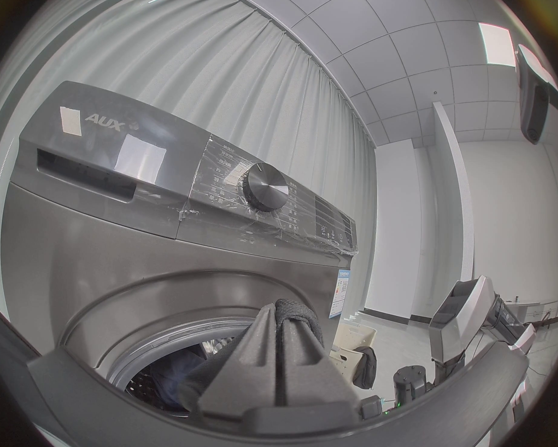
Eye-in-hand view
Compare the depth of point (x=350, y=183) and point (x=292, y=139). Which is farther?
point (x=350, y=183)
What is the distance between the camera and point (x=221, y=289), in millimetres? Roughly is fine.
roughly 167 mm
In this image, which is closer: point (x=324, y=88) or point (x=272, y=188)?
point (x=272, y=188)
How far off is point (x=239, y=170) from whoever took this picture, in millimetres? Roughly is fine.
roughly 172 mm
